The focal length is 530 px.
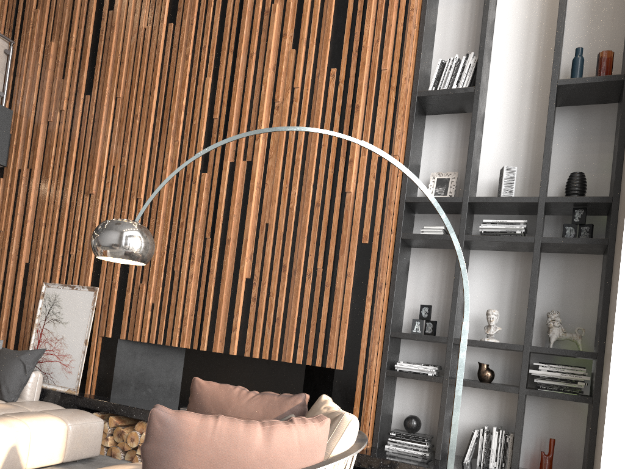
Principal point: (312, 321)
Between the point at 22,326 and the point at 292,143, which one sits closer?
the point at 292,143

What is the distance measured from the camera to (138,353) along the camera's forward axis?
4.96 m

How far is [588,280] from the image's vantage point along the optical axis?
3794 millimetres

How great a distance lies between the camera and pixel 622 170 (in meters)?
3.47

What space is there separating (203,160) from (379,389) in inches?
97.9

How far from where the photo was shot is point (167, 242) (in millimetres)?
4732

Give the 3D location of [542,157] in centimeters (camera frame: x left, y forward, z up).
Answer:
(-171, 399, 122)

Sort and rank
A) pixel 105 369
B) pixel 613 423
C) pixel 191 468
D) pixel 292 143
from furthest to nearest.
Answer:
pixel 105 369
pixel 292 143
pixel 613 423
pixel 191 468

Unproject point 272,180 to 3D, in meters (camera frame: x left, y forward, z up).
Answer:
(0.32, 4.33, 1.14)

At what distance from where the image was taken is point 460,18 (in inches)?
170

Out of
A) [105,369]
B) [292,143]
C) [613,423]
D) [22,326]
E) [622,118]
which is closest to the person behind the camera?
[613,423]

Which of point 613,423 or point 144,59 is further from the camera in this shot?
point 144,59

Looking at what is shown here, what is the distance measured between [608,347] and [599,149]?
60.3 inches

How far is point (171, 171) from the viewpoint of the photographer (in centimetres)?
477

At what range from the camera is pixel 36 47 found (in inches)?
222

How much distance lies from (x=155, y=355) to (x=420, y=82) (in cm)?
328

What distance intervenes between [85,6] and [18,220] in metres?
2.26

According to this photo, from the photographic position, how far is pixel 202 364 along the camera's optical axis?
5.02m

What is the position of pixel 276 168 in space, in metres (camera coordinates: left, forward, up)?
(0.29, 4.31, 1.23)

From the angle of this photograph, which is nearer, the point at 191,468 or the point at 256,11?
the point at 191,468

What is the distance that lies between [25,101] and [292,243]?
3.59 m

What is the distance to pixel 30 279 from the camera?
5382mm

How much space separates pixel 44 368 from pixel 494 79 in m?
4.69
